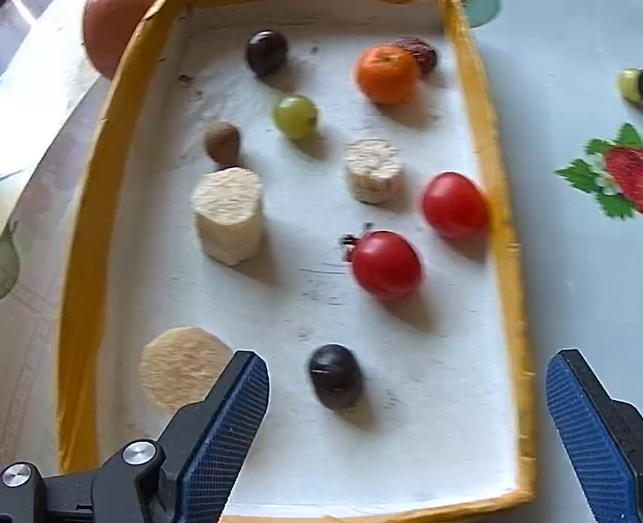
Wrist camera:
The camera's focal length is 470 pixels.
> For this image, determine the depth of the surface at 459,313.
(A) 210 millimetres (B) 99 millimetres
(A)
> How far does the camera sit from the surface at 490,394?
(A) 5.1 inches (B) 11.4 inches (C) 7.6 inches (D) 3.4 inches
(C)
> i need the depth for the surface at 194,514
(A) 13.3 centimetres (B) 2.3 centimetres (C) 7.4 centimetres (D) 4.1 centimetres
(C)
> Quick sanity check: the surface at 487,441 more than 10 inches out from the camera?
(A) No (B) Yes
(A)
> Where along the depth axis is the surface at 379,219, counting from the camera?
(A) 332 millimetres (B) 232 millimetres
(B)
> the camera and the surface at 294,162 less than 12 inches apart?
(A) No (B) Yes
(B)
